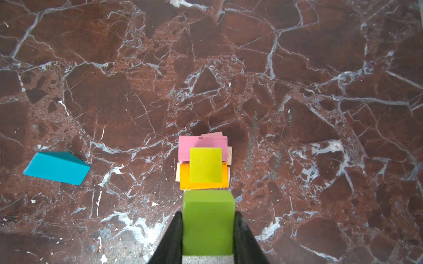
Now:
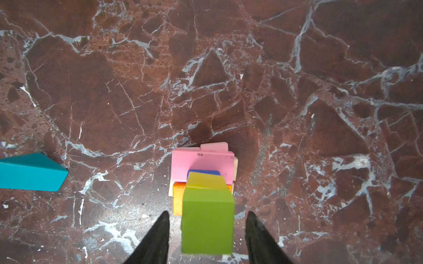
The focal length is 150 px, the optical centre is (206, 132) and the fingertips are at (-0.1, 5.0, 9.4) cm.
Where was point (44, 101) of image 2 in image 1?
[76, 110]
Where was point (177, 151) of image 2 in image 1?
[182, 137]
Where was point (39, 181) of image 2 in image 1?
[64, 173]
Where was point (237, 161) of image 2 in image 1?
[231, 148]
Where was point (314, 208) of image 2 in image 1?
[302, 189]
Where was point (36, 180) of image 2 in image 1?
[62, 172]
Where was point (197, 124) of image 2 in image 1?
[197, 122]
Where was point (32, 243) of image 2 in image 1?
[52, 235]
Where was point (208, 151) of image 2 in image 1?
[207, 136]
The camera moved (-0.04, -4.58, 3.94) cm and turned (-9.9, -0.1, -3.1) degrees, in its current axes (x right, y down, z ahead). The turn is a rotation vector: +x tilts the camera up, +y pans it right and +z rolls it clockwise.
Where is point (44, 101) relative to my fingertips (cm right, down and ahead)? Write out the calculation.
Match in image 1: (76, 110)
Lens distortion: small
Without the rotation = (76, 110) rotated by (9.9, 0.1, 3.1) degrees = (73, 75)
Parallax in x = 73 - 44 = 29 px
Pixels from centre = 73 - 206 = -133 px
Depth = (focal length * move right - pixels from centre * move ahead) / parallax = (150 * (-0.04) - (-133) * 3.94) / 29 = (-6 - (-524.02)) / 29 = 518.02 / 29 = 17.9 cm
Right of the camera = (x - centre x) * depth / focal length = (44 - 206) * 17.9 / 150 = -19.3 cm
Down from the camera = (y - centre y) * depth / focal length = (101 - 132) * 17.9 / 150 = -3.7 cm
From the fingertips = (right, down, depth) - fingertips = (-19.3, -3.7, 17.9) - (-0.1, 5.0, 9.4) = (-19.2, -8.7, 8.5) cm
Between the fingers? no
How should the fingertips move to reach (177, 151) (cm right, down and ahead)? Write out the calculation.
Match in image 1: (182, 137)
Lens distortion: small
Without the rotation = (182, 137) rotated by (9.9, 0.1, 3.1) degrees = (183, 110)
Parallax in y = 110 - 151 = -41 px
Pixels from centre = 110 - 132 = -22 px
Depth = (focal length * move down - pixels from centre * move ahead) / parallax = (150 * (-4.58) - (-22) * 3.94) / (-41) = (-687 - (-86.68)) / (-41) = -600.32 / (-41) = 14.6 cm
Right of the camera ≈ -2.8 cm
Down from the camera ≈ 1.7 cm
From the fingertips = (right, down, depth) - fingertips = (-2.8, 1.7, 14.6) - (-0.1, 5.0, 9.4) = (-2.7, -3.3, 5.2) cm
Between the fingers? no
